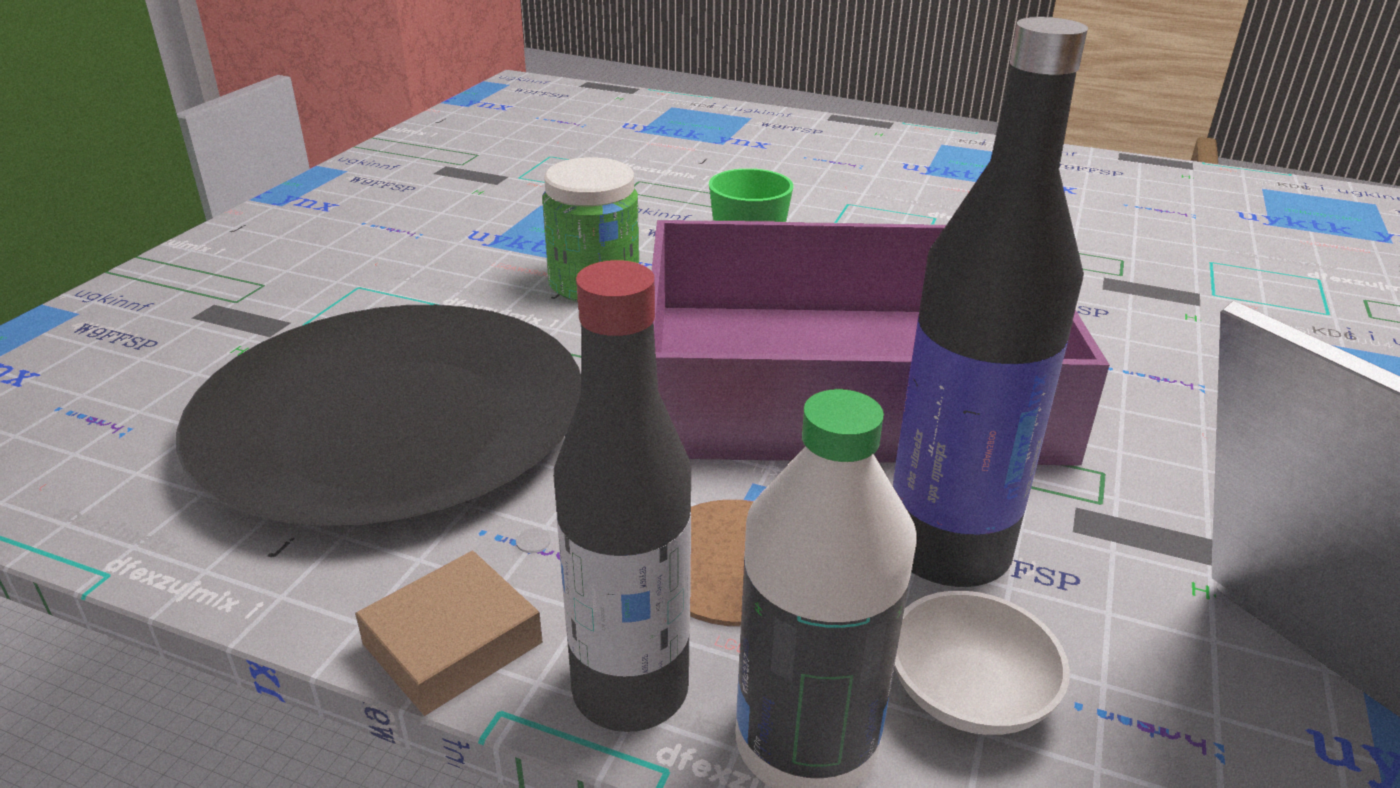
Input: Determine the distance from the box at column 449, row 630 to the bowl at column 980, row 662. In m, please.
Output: 0.274 meters
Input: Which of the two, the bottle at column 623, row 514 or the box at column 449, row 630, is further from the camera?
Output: the box
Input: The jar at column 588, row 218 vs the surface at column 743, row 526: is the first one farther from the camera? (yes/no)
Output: yes
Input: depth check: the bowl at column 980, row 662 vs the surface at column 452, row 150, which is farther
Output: the surface at column 452, row 150
